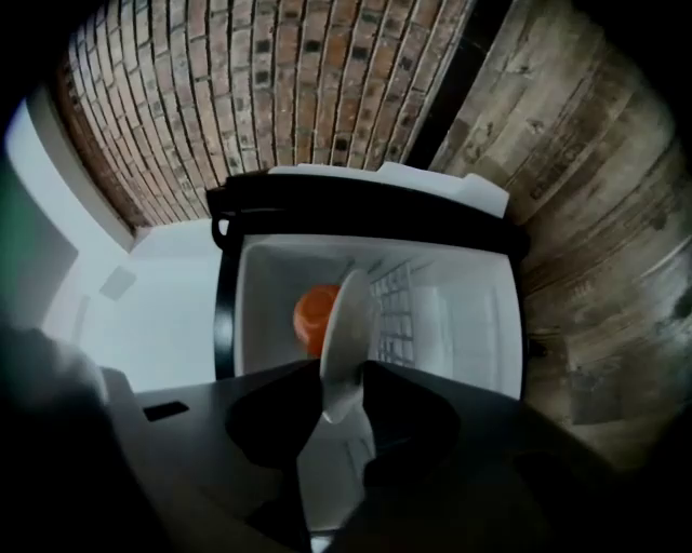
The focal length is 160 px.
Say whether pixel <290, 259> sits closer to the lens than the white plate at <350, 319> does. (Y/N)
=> N.
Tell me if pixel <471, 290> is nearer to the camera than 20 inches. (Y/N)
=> Y.
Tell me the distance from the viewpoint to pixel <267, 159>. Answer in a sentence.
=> The estimated depth of pixel <267, 159> from the camera is 16.7 inches.
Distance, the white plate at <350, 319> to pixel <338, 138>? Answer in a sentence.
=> The white plate at <350, 319> and pixel <338, 138> are 21.1 inches apart.
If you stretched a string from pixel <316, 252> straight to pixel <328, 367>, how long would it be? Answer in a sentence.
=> The distance separating pixel <316, 252> and pixel <328, 367> is roughly 4.6 inches.
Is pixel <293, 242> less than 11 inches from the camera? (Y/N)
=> Y.
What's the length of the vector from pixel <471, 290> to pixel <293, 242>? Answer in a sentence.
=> As the crow flies, pixel <471, 290> to pixel <293, 242> is 13.2 inches.
